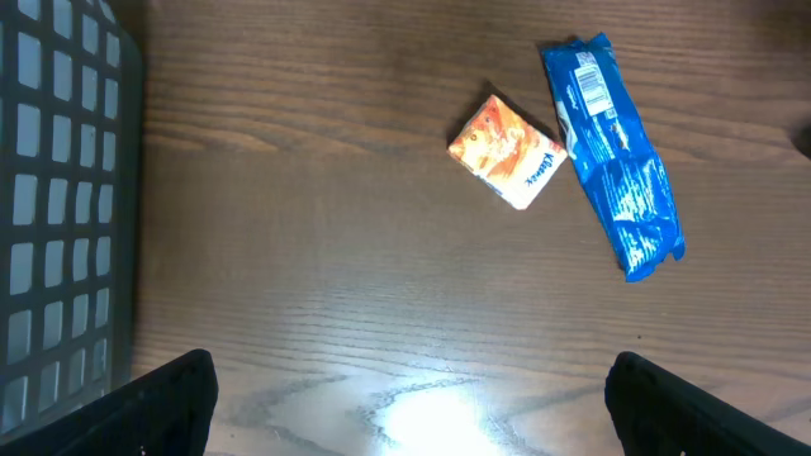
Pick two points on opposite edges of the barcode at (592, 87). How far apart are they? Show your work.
True size ≈ 3.5 cm
Edge pixels: (585, 66), (601, 111)
Apparent size = √((601 - 585)² + (111 - 66)²) = 48 px
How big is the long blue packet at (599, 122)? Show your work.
True size ≈ 18.0 cm
Edge pixels: (566, 45), (659, 261)
Apparent size = √((659 - 566)² + (261 - 45)²) = 235 px
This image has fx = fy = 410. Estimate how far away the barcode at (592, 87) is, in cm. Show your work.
Depth = focal length · true size / apparent size = 410 · 3.5 / 48 = 29.9 cm
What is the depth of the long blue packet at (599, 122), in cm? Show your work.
Depth = focal length · true size / apparent size = 410 · 18.0 / 235 = 31.4 cm
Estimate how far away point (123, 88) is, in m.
0.296
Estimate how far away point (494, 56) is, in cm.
32.8
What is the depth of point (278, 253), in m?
0.333
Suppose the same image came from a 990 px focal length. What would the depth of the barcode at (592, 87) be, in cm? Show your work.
Depth = focal length · true size / apparent size = 990 · 3.5 / 48 = 72.2 cm
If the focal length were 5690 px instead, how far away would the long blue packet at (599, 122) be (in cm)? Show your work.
Depth = focal length · true size / apparent size = 5690 · 18.0 / 235 = 435.8 cm
